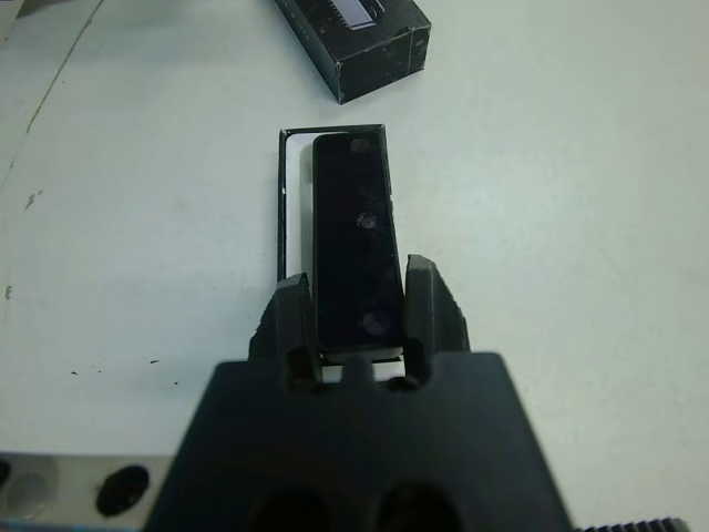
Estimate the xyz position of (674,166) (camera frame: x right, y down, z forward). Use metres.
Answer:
(0.162, -0.062, 0.169)

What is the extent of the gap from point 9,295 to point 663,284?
12.22 inches

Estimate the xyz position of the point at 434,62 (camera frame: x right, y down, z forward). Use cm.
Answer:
(3.9, -12.7, 18.7)

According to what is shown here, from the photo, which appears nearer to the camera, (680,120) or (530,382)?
(530,382)

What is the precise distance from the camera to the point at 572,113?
0.583ft

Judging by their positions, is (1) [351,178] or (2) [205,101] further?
(2) [205,101]

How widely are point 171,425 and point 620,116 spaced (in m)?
0.27

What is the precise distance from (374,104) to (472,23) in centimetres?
8.4

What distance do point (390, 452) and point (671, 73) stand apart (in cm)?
27.0

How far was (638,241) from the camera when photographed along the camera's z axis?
0.517 ft

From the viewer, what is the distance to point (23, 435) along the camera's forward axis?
136 mm

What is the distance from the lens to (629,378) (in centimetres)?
14.1

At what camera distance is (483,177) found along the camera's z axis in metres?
0.17

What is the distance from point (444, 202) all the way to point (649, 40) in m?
0.18

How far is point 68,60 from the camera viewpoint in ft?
0.63

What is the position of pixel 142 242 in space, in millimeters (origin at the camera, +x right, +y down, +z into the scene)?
(-109, -21, 160)

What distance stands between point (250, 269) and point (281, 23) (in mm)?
156

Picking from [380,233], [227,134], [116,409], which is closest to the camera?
[380,233]

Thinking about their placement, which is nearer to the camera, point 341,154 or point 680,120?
point 341,154

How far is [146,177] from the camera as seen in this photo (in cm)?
16.9

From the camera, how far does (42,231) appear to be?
16.2cm

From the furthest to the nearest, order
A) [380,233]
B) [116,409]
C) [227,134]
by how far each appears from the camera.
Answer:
[227,134] > [116,409] > [380,233]

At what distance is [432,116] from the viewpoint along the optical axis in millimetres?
178
